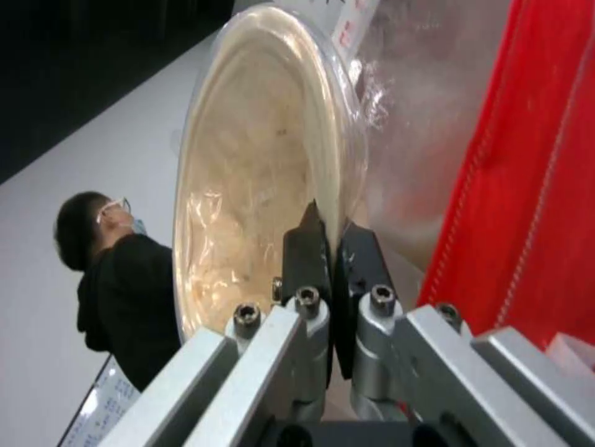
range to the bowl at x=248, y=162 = 0.189 m
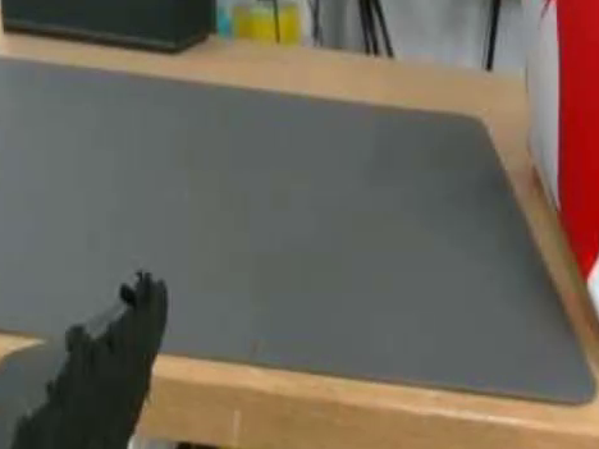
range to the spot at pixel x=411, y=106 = 0.610 m
